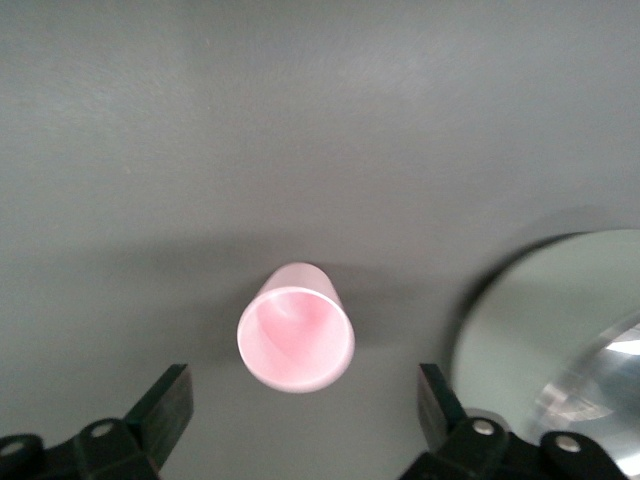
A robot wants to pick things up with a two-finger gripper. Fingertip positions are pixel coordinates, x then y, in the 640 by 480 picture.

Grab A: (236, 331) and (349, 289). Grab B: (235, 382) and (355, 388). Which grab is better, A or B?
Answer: A

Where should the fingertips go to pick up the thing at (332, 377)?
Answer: [[245, 297], [355, 304]]

